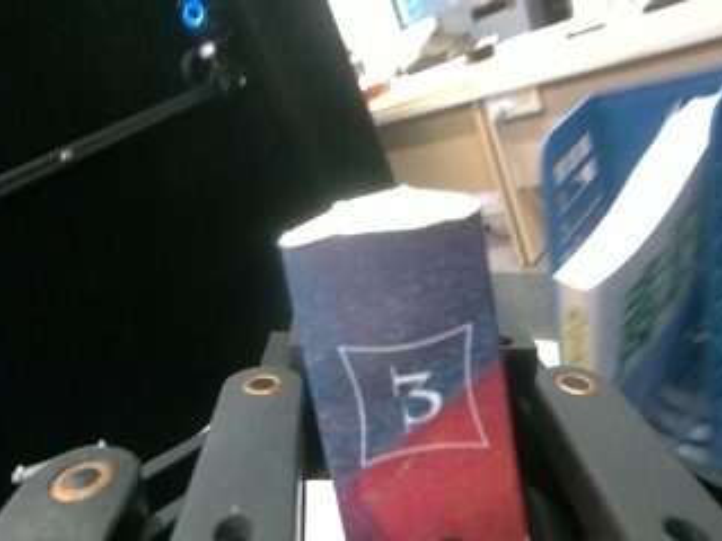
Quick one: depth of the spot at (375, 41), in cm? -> Approximately 428cm.
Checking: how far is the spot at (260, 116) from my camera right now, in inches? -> Approximately 63in.
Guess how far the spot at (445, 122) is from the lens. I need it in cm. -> Approximately 174cm.
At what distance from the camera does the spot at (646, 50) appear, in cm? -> Approximately 126cm.
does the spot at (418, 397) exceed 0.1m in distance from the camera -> Nope.
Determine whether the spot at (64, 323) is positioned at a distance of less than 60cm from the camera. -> Nope.
